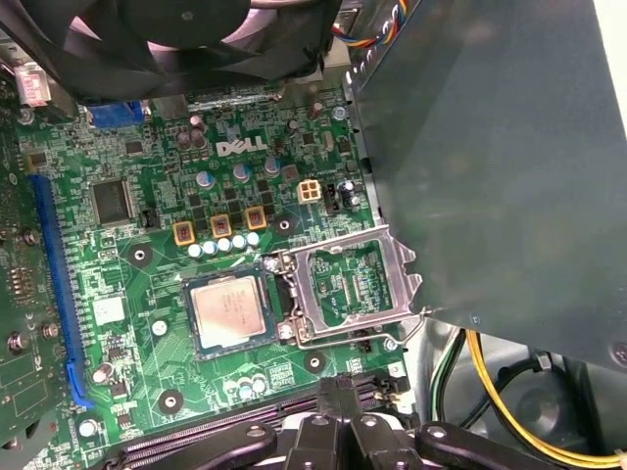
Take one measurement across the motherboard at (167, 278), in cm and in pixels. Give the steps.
Real span ≈ 16.8 cm
Endpoints: (30, 294), (407, 251)
Apparent span = √((407 - 30)² + (294 - 251)²) = 379 px
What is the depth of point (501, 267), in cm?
13.1
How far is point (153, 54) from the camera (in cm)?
14.1
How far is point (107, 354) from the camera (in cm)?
18.9
